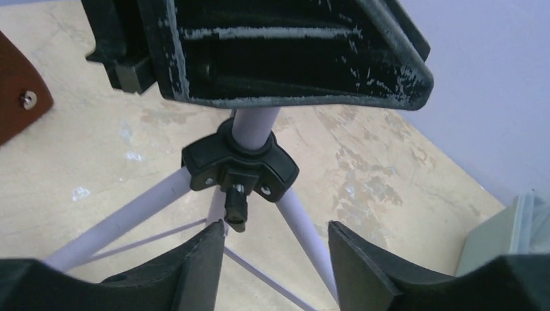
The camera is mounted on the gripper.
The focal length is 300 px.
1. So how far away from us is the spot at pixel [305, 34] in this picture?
Its depth is about 8.6 centimetres.
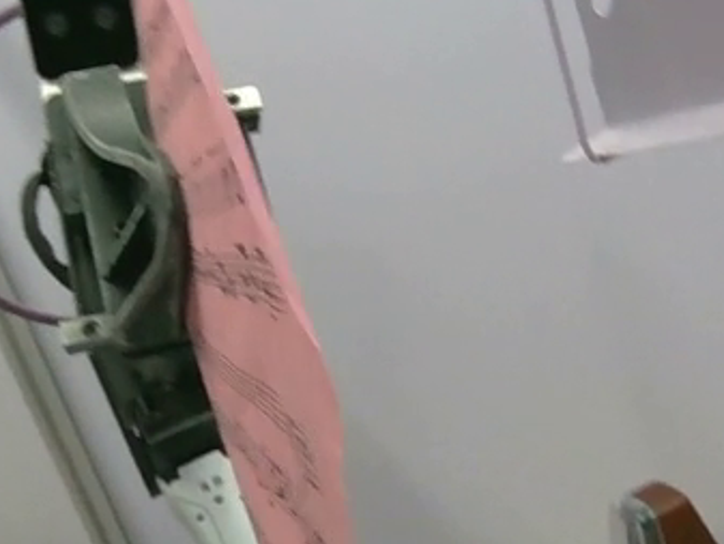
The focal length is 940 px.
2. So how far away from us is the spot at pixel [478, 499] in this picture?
Its depth is about 85.2 centimetres.
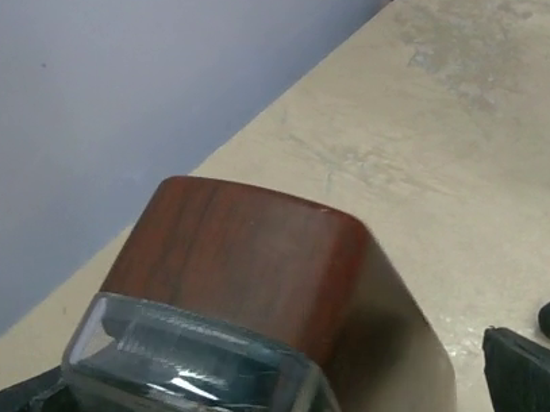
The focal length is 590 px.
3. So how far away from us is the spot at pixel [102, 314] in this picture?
Its depth is about 9.0 centimetres.
